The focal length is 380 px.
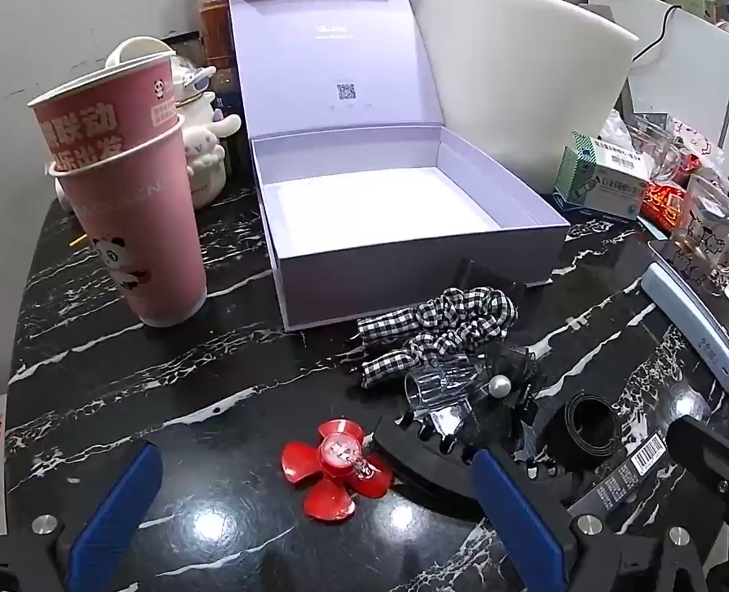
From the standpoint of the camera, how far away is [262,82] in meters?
0.350

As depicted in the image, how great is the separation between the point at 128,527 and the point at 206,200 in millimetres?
344

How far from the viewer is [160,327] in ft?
0.787

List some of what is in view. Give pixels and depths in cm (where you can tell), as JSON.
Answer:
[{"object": "red flower clip", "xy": [337, 469], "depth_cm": 15.1}, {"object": "black marble table", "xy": [223, 381], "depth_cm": 21.1}, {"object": "long black barcode box", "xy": [622, 475], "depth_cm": 14.7}, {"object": "checked scrunchie", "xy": [444, 319], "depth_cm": 21.0}, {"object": "open lilac box", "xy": [413, 264], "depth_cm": 23.9}, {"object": "black ring", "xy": [591, 420]}]

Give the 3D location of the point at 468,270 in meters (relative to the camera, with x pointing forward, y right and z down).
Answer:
(0.225, 0.064, -0.016)

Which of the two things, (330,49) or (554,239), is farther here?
(330,49)

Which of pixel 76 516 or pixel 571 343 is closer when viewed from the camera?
pixel 76 516

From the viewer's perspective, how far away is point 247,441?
0.603ft

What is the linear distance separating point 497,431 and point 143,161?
22.4 centimetres

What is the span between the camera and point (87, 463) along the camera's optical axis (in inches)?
6.23

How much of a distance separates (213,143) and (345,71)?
0.570 ft

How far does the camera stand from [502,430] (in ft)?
0.559

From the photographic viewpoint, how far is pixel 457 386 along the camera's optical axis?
0.191 m

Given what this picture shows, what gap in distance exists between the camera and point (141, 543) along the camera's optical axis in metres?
0.132

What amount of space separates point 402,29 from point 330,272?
366 millimetres

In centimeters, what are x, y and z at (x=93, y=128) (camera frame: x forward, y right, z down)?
(13.2, -12.4, -8.5)

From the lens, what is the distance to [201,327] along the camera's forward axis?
242mm

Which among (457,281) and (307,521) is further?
(457,281)
